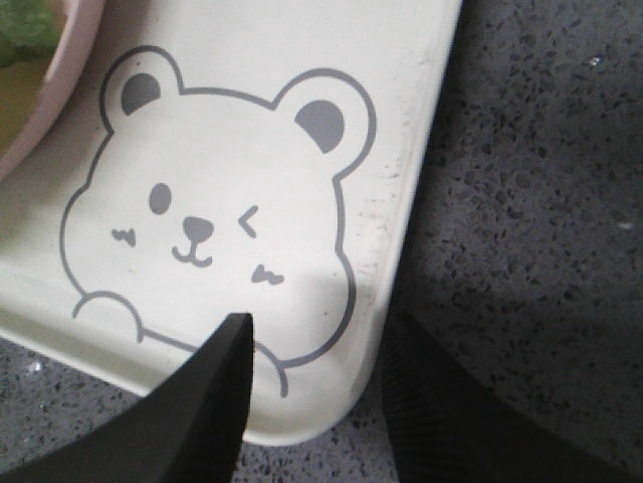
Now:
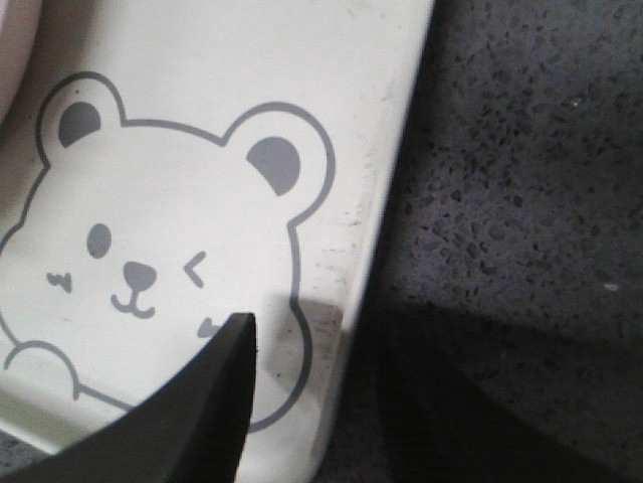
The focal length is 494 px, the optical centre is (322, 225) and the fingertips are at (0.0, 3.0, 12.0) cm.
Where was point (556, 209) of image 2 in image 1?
[576, 158]
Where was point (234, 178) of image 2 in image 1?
[283, 139]
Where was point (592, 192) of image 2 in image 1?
[608, 142]
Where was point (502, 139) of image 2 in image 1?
[528, 96]
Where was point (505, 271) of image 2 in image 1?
[530, 215]
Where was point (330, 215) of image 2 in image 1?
[371, 169]
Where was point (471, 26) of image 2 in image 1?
out of view
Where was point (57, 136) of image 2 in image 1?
[120, 105]
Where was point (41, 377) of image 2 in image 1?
[107, 323]
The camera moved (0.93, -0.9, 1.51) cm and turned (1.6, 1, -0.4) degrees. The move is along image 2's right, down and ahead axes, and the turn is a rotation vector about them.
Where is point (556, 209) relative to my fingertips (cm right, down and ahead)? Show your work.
In image 1: (576, 158)
Lens distortion: small
Without the rotation = (576, 158) rotated by (-1.6, -1, 0.4) degrees = (565, 174)
Parallax in y = 174 - 209 = -35 px
Pixels from centre = 174 - 225 = -51 px
Depth = (focal length × move down - pixels from centre × move ahead) / parallax = (494 × (-0.9) - (-51) × 1.51) / (-35) = (-444.6 - (-77.01)) / (-35) = -367.59 / (-35) = 10.5 cm
Right of the camera = (x - centre x) × depth / focal length = (556 - 322) × 10.5 / 494 = 5.0 cm
Down from the camera = (y - centre y) × depth / focal length = (209 - 225) × 10.5 / 494 = -0.3 cm
From the fingertips = (right, down, depth) - fingertips = (5.0, -0.3, 10.5) - (0.0, 3.0, 12.0) = (5.0, -3.3, -1.5) cm
Between the fingers? no
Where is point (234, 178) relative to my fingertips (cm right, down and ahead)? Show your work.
In image 1: (283, 139)
Lens distortion: small
Without the rotation = (283, 139) rotated by (-1.6, -1, 0.4) degrees = (275, 153)
Parallax in x = 275 - 234 = 41 px
Pixels from centre = 275 - 322 = -47 px
Depth = (focal length × move right - pixels from centre × move ahead) / parallax = (494 × 0.93 - (-47) × 1.51) / 41 = (459.42 - (-70.97)) / 41 = 530.39 / 41 = 12.9 cm
Right of the camera = (x - centre x) × depth / focal length = (234 - 322) × 12.9 / 494 = -2.3 cm
Down from the camera = (y - centre y) × depth / focal length = (178 - 225) × 12.9 / 494 = -1.2 cm
From the fingertips = (right, down, depth) - fingertips = (-2.3, -1.2, 12.9) - (0.0, 3.0, 12.0) = (-2.3, -4.2, 0.9) cm
Between the fingers? no
